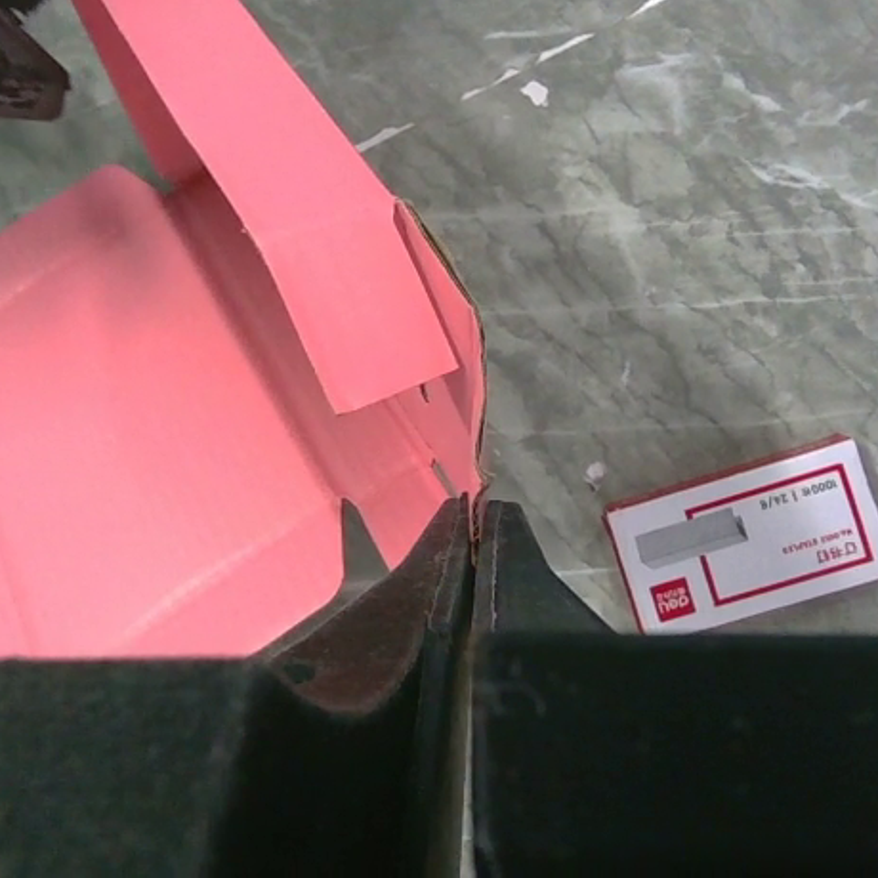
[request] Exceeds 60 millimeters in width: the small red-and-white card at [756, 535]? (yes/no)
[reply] No.
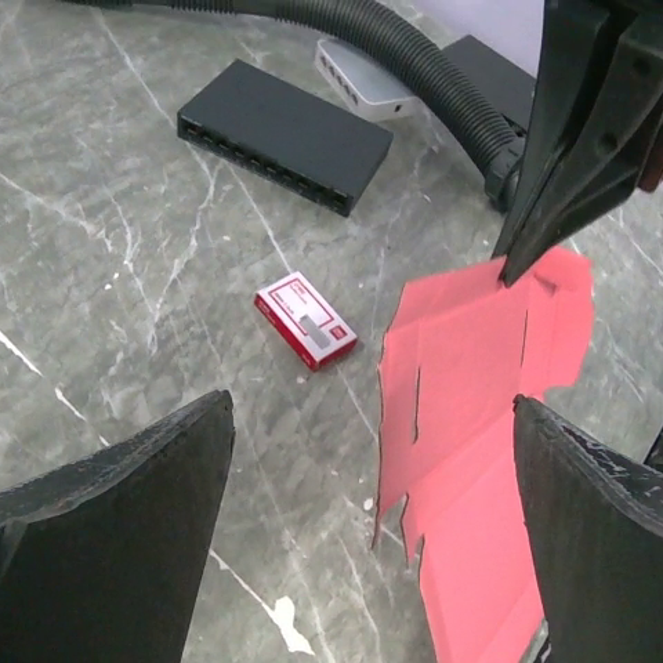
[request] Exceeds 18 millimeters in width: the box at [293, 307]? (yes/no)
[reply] Yes.
